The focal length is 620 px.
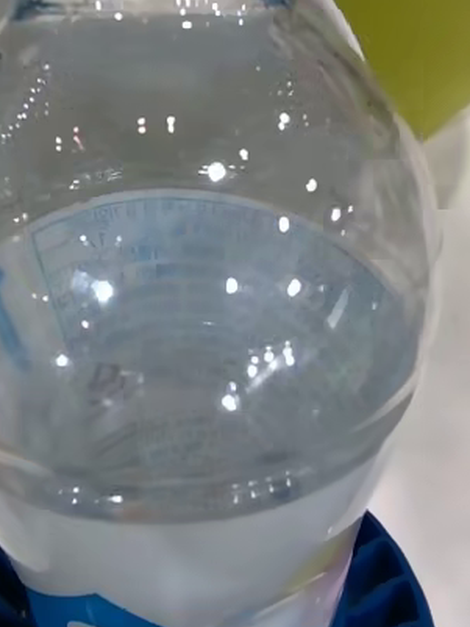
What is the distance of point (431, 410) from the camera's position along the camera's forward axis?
1.484 feet

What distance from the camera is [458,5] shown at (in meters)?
0.32

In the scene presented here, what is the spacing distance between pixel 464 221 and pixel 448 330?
3.53 inches

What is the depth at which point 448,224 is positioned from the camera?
487 millimetres

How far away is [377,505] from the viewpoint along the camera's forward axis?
43.1 cm

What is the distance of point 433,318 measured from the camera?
465 millimetres

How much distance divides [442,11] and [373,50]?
52mm

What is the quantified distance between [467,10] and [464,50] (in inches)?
1.49

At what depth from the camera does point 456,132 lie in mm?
507

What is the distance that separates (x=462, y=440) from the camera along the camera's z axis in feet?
1.48

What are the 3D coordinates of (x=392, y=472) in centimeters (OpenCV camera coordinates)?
(11.0, 11.2, 43.8)

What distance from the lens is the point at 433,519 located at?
1.426 ft

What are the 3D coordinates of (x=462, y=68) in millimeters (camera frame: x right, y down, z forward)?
(137, -148, 376)

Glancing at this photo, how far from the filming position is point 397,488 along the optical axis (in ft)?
1.43

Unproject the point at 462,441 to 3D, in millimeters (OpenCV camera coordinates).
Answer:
(163, 92, 450)
